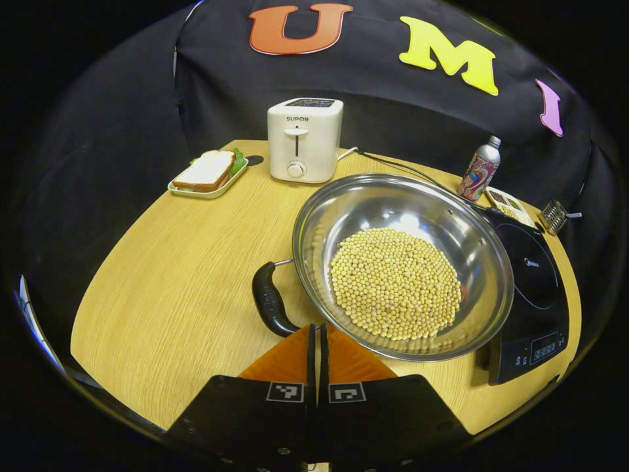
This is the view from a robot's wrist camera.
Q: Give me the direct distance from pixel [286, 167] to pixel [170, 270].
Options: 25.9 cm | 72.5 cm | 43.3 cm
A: 25.9 cm
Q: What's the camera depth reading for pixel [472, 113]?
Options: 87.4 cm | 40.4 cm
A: 40.4 cm
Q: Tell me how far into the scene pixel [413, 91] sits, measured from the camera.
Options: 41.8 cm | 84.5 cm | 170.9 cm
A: 41.8 cm
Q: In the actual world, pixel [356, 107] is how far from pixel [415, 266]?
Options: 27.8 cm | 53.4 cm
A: 53.4 cm
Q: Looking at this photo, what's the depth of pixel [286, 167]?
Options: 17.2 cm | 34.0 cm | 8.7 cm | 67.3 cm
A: 34.0 cm
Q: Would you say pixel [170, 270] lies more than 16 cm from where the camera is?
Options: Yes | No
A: Yes
